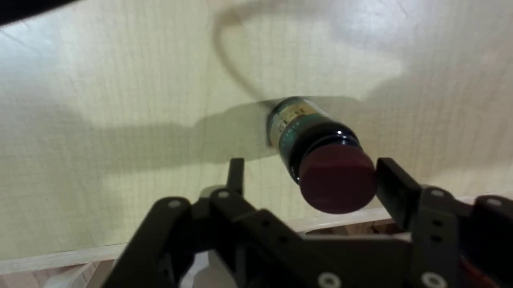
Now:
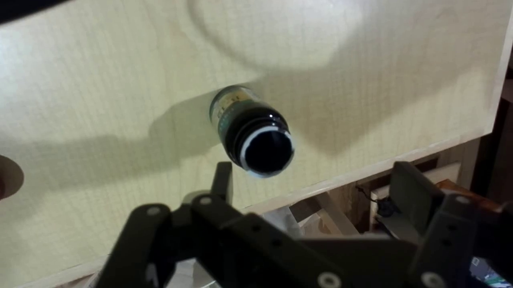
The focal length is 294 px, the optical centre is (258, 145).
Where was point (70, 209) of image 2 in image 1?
[77, 187]
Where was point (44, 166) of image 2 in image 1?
[60, 133]
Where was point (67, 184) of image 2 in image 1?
[80, 159]
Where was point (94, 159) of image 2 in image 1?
[114, 137]
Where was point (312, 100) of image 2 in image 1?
[361, 117]
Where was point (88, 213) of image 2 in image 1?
[95, 195]
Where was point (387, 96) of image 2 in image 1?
[445, 128]
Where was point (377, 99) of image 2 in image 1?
[433, 129]
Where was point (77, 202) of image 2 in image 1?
[86, 180]
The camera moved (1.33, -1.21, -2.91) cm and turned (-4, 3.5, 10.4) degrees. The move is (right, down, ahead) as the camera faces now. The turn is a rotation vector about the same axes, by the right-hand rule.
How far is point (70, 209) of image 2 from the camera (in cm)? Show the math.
In image 1: (77, 187)
Lens distortion: small
Corrected for the turn = (77, 187) rotated by (4, -3.5, -10.4) degrees = (63, 202)
Parallax in x = 63 - 70 = -7 px, too small to triangulate
Estimated depth: about 25.3 cm
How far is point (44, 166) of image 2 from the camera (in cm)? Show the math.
In image 1: (60, 133)
Lens distortion: small
Corrected for the turn = (60, 133) rotated by (4, -3.5, -10.4) degrees = (32, 151)
Parallax in y = 151 - 166 = -15 px
Pixels from centre = 151 - 145 = 6 px
Depth = (focal length * move down - pixels from centre * move ahead) / parallax = (294 * (-1.21) - 6 * (-2.91)) / (-15) = (-355.74 - (-17.46)) / (-15) = -338.28 / (-15) = 22.6 cm
